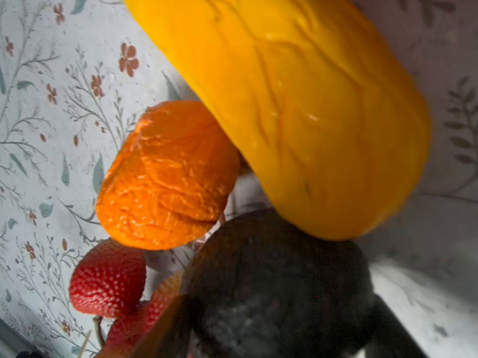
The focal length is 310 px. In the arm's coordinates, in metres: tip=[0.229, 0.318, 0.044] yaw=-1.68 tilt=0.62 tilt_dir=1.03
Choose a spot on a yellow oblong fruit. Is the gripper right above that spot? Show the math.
Yellow oblong fruit: pixel (287, 63)
Going straight down, the gripper lands at: (276, 312)
Gap right in the picture: about 0.009 m
Gap up in the picture: about 0.070 m
Picture right, in the arm's axes = (cos(yaw), sin(yaw)) = (cos(-1.68), sin(-1.68)) = (-0.109, -0.994)
Picture up, in the arm's axes = (-sin(yaw), cos(yaw)) = (0.994, -0.109)
Move = gap right * picture right + gap up * picture up = 0.009 * (-0.109, -0.994) + 0.070 * (0.994, -0.109) = (0.069, -0.017) m
Target = tip + move = (0.229, 0.318) + (0.069, -0.017) = (0.298, 0.301) m
Length of the move = sqrt(0.069^2 + (-0.017)^2) = 0.071 m
Lined up (within 0.02 m)? 0.071 >= 0.02, so no
